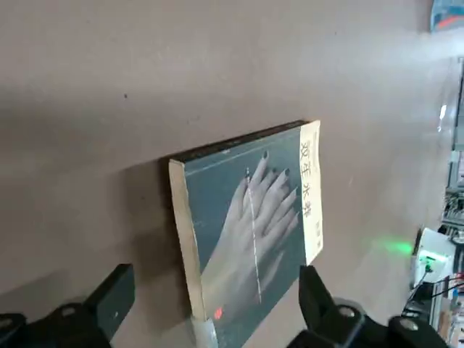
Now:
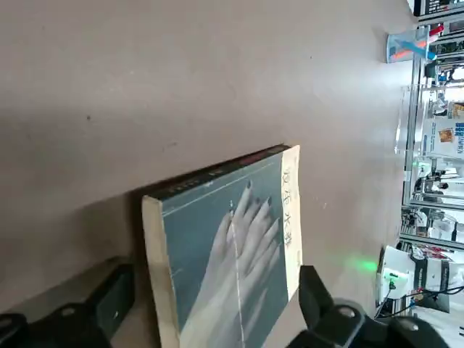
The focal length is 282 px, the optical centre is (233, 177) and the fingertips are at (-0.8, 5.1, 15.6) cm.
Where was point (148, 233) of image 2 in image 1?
[174, 190]
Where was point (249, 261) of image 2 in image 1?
[265, 224]
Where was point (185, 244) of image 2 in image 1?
[205, 202]
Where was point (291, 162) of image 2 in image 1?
[311, 137]
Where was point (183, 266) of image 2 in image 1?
[203, 219]
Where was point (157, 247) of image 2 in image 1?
[181, 201]
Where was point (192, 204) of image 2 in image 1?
[211, 167]
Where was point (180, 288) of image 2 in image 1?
[201, 237]
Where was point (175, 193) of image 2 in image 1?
[196, 157]
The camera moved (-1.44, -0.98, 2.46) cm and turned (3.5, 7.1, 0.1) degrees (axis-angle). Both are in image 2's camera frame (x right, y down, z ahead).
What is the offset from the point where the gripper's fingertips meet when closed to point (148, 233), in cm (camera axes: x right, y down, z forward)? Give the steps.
Same point in image 1: (174, 190)
Lens distortion: small
Corrected for the turn = (174, 190) rotated by (-3.5, -7.1, -0.1) degrees = (136, 208)
Parallax in y = 208 - 233 = -25 px
Pixels from centre = 208 - 177 = 31 px
Depth = (focal length × move down - pixels from centre × move ahead) / parallax = (282 × (-0.98) - 31 × 2.46) / (-25) = (-276.36 - 76.26) / (-25) = -352.62 / (-25) = 14.1 cm
Right of the camera = (x - centre x) × depth / focal length = (148 - 233) × 14.1 / 282 = -4.2 cm
Down from the camera = (y - centre y) × depth / focal length = (233 - 177) × 14.1 / 282 = 2.8 cm
From the fingertips = (right, down, depth) - fingertips = (-4.2, 2.8, 14.1) - (-0.8, 5.1, 15.6) = (-3.4, -2.3, -1.5) cm
Between the fingers? no
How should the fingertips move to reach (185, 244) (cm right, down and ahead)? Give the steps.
Same point in image 1: (205, 202)
Lens distortion: small
Corrected for the turn = (205, 202) rotated by (-3.5, -7.1, -0.1) degrees = (169, 220)
Parallax in y = 220 - 244 = -24 px
Pixels from centre = 220 - 177 = 43 px
Depth = (focal length × move down - pixels from centre × move ahead) / parallax = (282 × (-0.98) - 43 × 2.46) / (-24) = (-276.36 - 105.78) / (-24) = -382.14 / (-24) = 15.9 cm
Right of the camera = (x - centre x) × depth / focal length = (185 - 233) × 15.9 / 282 = -2.7 cm
Down from the camera = (y - centre y) × depth / focal length = (244 - 177) × 15.9 / 282 = 3.8 cm
From the fingertips = (right, down, depth) - fingertips = (-2.7, 3.8, 15.9) - (-0.8, 5.1, 15.6) = (-1.9, -1.3, 0.3) cm
Between the fingers? maybe
